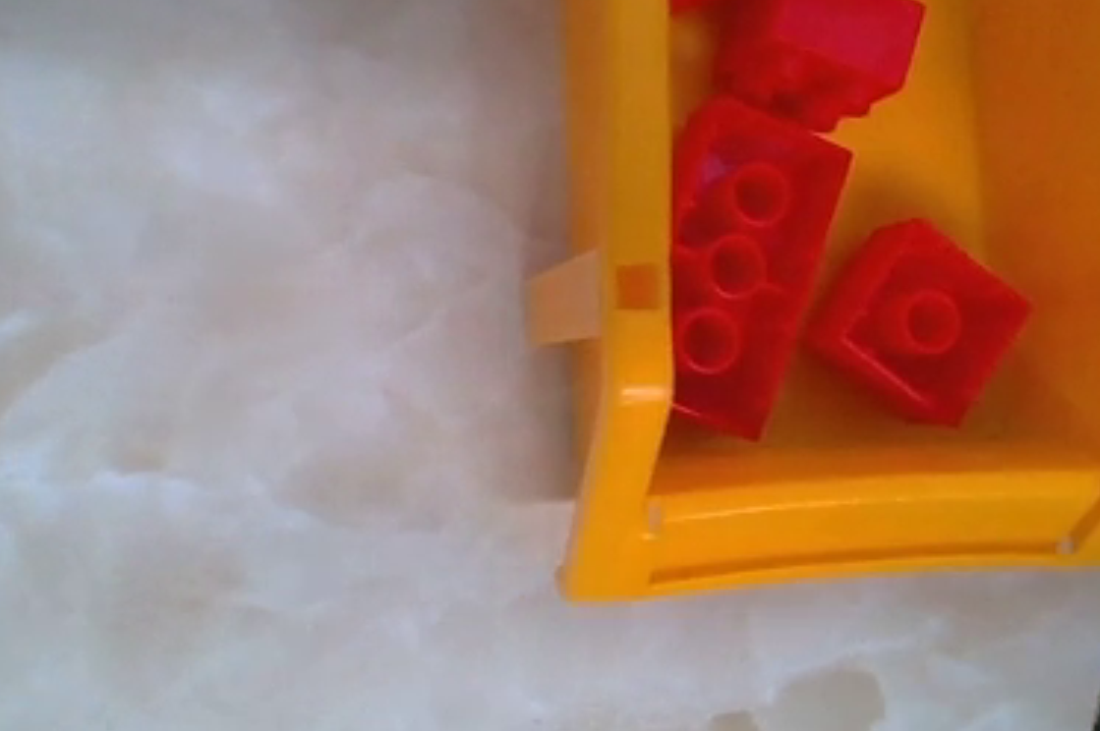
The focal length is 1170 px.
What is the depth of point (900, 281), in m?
0.244
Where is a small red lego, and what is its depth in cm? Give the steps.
Location: (821, 39)
Edge pixels: (735, 11), (904, 81)
Size in pixels = √((904 − 735)² + (81 − 11)²) = 183 px
Physical size ≈ 3.8 cm
Distance = focal length × physical size ÷ size in pixels = 1170 × 3.8 ÷ 183 = 24.3 cm
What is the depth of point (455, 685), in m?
0.241
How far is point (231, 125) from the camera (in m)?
0.246
